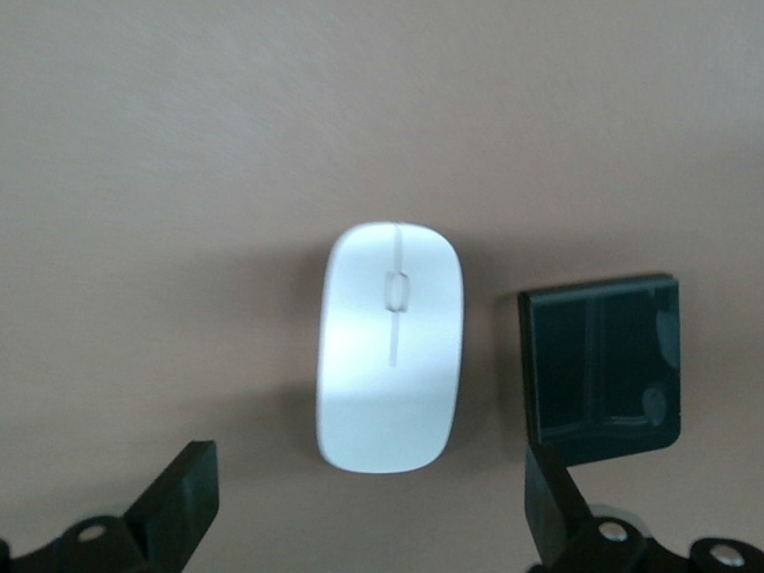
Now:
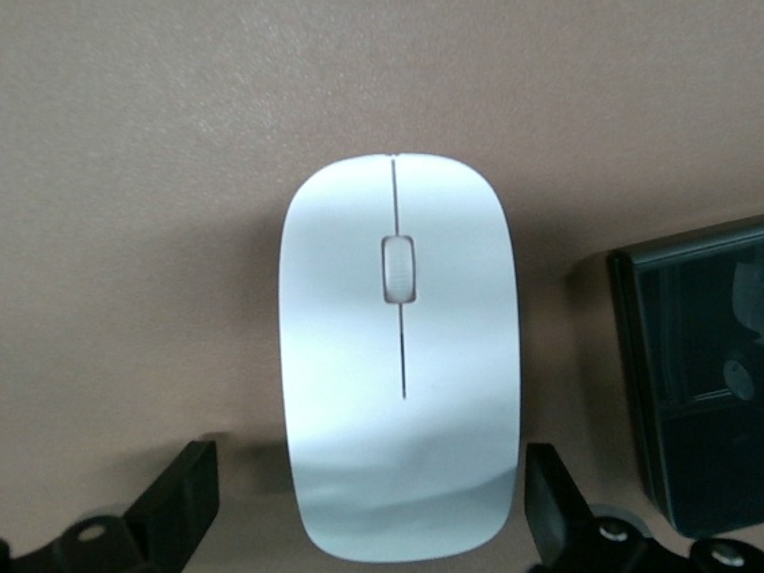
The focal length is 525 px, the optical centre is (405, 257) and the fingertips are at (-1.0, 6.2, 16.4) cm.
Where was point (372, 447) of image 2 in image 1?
[372, 395]
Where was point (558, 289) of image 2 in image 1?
[486, 311]
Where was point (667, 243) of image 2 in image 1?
[553, 291]
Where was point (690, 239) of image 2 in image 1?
[566, 289]
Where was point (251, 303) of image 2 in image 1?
[296, 304]
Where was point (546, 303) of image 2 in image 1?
[478, 319]
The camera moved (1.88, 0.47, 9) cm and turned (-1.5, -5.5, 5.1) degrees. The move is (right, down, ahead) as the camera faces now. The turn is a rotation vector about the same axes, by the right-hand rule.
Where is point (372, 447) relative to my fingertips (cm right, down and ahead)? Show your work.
In image 1: (372, 395)
Lens distortion: small
Corrected for the turn = (372, 395) rotated by (1.5, 5.5, -5.1) degrees = (434, 381)
Shift in y = 381 − 447 = -66 px
Pixels from centre = 381 − 257 = 124 px
Depth = (focal length × move down − pixels from centre × move ahead) ÷ shift = (525 × 0.47 − 124 × 9) ÷ (-66) = (246.75 − 1116) ÷ (-66) = -869.25 ÷ (-66) = 13.2 cm
Right of the camera = (x − centre x) × depth ÷ focal length = (372 − 405) × 13.2 ÷ 525 = -0.8 cm
Down from the camera = (y − centre y) × depth ÷ focal length = (447 − 257) × 13.2 ÷ 525 = 4.8 cm
From the fingertips = (right, down, depth) − fingertips = (-0.8, 4.8, 13.2) − (-1.0, 6.2, 16.4) = (0.2, -1.4, -3.2) cm
Would the fingertips close on that exact spot? maybe
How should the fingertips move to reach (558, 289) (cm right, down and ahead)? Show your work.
In image 1: (486, 311)
Lens distortion: small
Corrected for the turn = (486, 311) rotated by (1.5, 5.5, -5.1) degrees = (542, 288)
Shift in x = 542 − 558 = -16 px
Pixels from centre = 542 − 405 = 137 px
Depth = (focal length × move right − pixels from centre × move ahead) ÷ shift = (525 × 1.88 − 137 × 9) ÷ (-16) = (987 − 1233) ÷ (-16) = -246 ÷ (-16) = 15.4 cm
Right of the camera = (x − centre x) × depth ÷ focal length = (558 − 405) × 15.4 ÷ 525 = 4.5 cm
Down from the camera = (y − centre y) × depth ÷ focal length = (289 − 257) × 15.4 ÷ 525 = 0.9 cm
From the fingertips = (right, down, depth) − fingertips = (4.5, 0.9, 15.4) − (-1.0, 6.2, 16.4) = (5.5, -5.3, -1.0) cm
Would the fingertips close on that exact spot? no
